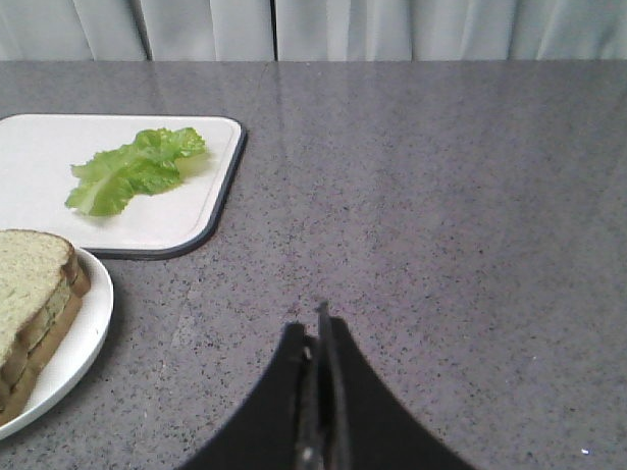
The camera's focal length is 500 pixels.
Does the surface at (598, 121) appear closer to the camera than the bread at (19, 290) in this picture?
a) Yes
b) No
b) No
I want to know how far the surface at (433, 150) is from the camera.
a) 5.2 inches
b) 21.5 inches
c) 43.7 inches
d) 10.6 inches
b) 21.5 inches
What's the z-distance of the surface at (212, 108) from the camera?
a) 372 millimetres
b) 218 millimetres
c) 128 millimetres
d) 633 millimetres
d) 633 millimetres
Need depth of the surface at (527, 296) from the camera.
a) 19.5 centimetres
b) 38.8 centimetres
b) 38.8 centimetres
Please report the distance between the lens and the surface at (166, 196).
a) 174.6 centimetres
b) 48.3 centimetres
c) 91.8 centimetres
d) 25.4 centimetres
b) 48.3 centimetres
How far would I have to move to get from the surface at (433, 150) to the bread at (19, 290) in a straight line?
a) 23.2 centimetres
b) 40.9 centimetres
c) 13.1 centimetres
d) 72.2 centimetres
b) 40.9 centimetres
